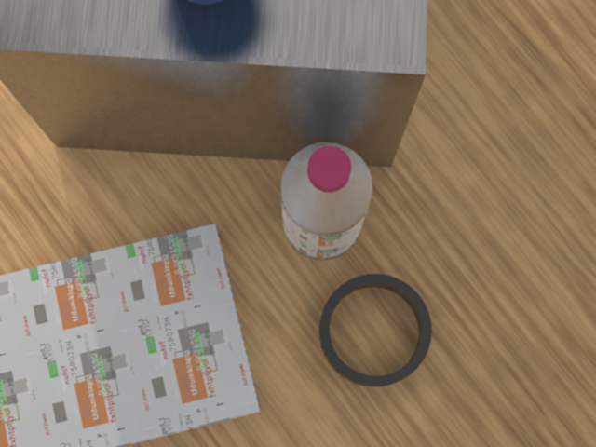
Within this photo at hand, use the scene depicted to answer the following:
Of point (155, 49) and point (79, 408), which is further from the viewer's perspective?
point (79, 408)

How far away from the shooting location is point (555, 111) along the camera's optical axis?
886mm

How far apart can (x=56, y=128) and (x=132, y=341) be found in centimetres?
18.5

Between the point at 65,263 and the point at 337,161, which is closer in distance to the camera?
the point at 337,161

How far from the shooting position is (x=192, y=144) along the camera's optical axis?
0.844m

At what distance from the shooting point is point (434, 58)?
0.896 meters

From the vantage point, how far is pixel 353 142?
31.76 inches

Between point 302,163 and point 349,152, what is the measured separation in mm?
39

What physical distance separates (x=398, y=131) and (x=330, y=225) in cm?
10.1

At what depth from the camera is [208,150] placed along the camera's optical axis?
0.858 metres

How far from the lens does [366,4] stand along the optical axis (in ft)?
2.157

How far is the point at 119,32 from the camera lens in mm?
653

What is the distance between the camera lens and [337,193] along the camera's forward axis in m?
0.702

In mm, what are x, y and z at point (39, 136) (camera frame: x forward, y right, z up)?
(879, -227, 76)

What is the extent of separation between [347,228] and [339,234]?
0.036 ft

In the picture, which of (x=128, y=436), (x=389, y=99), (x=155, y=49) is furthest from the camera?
(x=128, y=436)

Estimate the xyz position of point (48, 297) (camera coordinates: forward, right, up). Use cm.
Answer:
(83.6, -20.8, -6.2)
